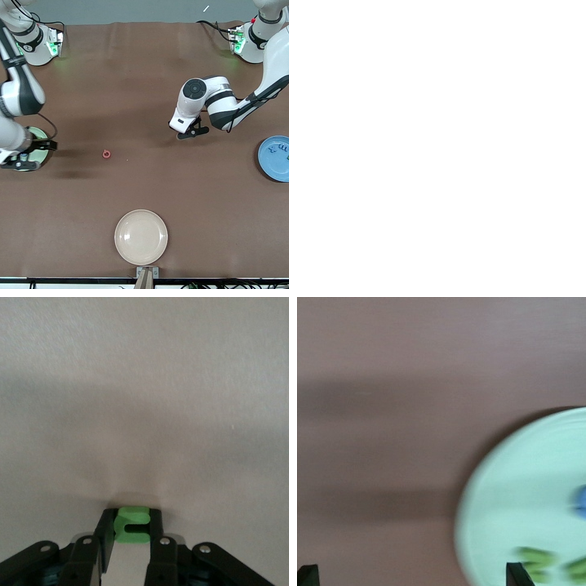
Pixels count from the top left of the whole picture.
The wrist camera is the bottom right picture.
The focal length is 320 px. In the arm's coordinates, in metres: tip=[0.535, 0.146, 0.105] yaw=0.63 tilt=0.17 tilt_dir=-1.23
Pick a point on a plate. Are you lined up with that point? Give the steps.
Plate: at (530, 500)
Going straight down, the gripper lands at: (425, 488)
Gap right in the picture ≈ 0.089 m
Gap up in the picture ≈ -0.010 m
Picture right, in the arm's axes = (cos(yaw), sin(yaw)) = (cos(0.63), sin(0.63)) = (0.808, 0.589)
Picture up, in the arm's axes = (-sin(yaw), cos(yaw)) = (-0.589, 0.808)
Move = gap right × picture right + gap up × picture up = 0.089 × (0.808, 0.589) + (-0.010) × (-0.589, 0.808) = (0.078, 0.044) m
Target = tip + move = (0.535, 0.146) + (0.078, 0.044) = (0.613, 0.190) m
Distance to move = √(0.078² + 0.044²) = 0.090 m
Lined up (within 0.02 m)? 0.090 ≥ 0.02, so no
